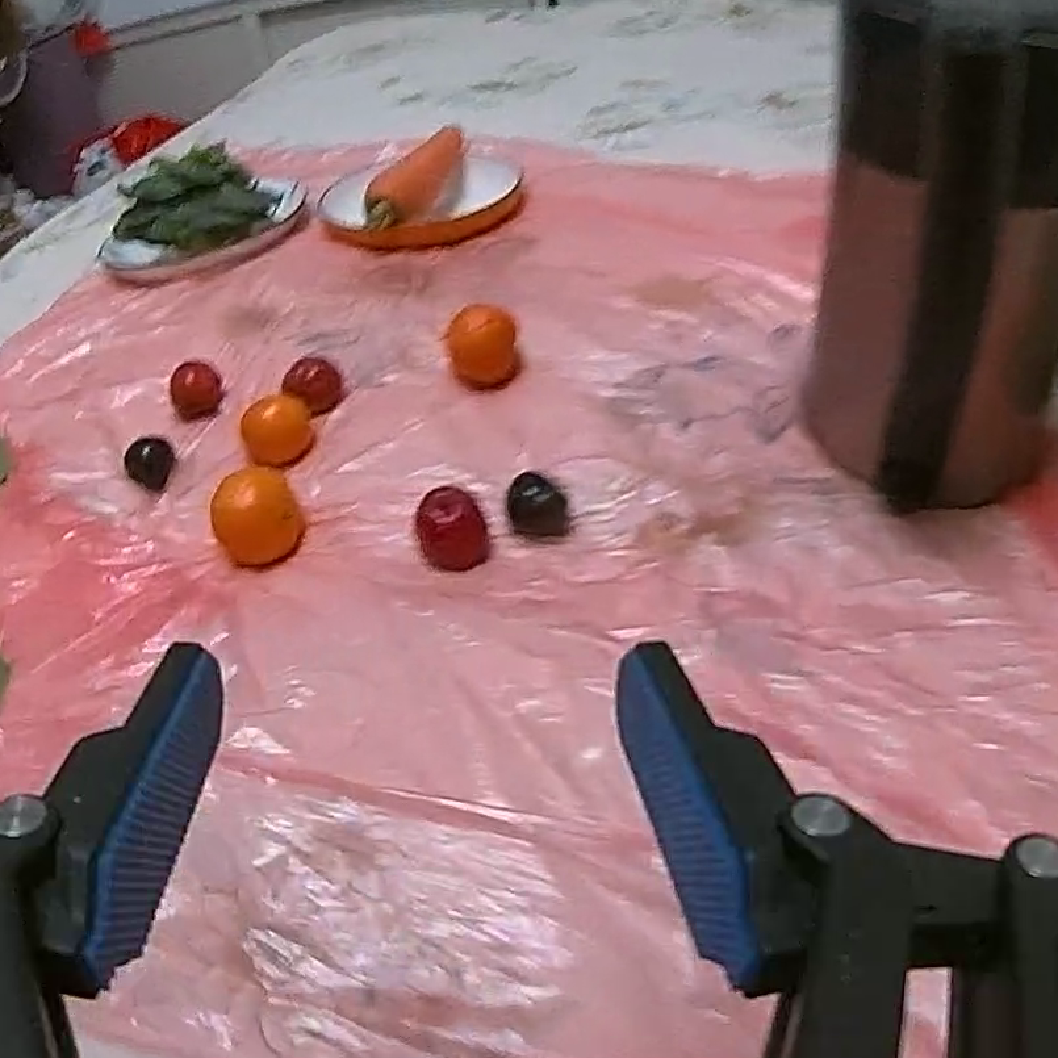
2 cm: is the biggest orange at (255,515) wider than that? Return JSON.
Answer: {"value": true}
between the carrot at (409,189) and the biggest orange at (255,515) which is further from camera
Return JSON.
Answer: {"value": "carrot"}
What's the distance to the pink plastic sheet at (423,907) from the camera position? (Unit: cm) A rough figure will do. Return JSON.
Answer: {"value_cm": 21}
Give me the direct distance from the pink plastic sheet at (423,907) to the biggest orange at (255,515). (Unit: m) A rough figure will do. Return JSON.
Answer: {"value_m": 0.20}
